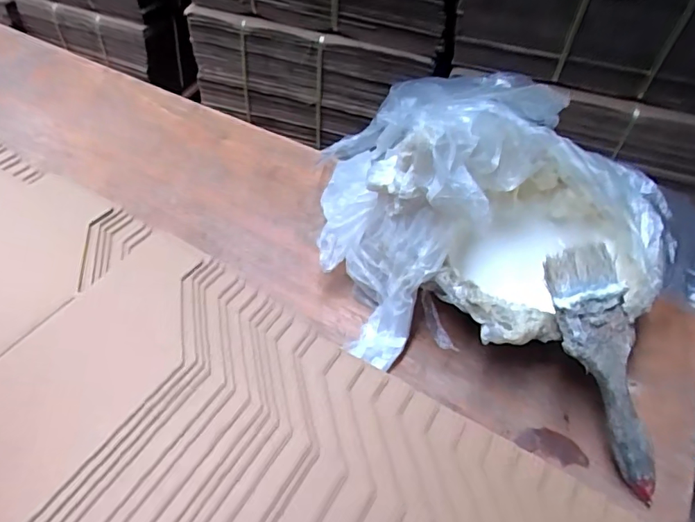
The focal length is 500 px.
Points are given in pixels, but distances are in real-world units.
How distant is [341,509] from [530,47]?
0.78 meters

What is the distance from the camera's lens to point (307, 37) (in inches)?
36.99

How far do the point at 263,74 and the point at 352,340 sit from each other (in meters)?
0.79

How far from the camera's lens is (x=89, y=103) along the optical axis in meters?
0.61

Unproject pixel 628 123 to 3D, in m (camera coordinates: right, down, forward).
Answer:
(0.463, -0.226, 0.823)

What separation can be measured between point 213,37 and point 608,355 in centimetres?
95.9

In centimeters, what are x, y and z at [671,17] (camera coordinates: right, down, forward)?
(43.9, -33.0, 67.9)

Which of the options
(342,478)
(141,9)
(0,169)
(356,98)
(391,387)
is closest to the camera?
(342,478)

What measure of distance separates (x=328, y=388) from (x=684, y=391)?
284 millimetres

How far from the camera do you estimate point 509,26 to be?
31.74 inches

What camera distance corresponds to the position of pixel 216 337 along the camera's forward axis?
351mm

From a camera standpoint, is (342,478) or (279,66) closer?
(342,478)

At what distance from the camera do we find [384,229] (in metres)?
0.41

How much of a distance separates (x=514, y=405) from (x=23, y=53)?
792mm

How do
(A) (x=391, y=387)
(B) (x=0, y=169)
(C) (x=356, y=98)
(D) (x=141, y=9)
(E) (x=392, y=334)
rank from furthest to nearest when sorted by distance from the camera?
1. (D) (x=141, y=9)
2. (C) (x=356, y=98)
3. (B) (x=0, y=169)
4. (E) (x=392, y=334)
5. (A) (x=391, y=387)

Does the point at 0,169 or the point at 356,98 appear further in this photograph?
the point at 356,98

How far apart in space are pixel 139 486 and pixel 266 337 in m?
0.12

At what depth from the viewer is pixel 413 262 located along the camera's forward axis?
393mm

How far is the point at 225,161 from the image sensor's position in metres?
0.56

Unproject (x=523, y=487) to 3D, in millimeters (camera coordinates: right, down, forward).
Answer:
(116, 149, 330)

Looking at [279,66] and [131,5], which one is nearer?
[279,66]

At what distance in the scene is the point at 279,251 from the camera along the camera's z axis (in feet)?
1.57

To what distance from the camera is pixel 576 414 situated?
14.91 inches
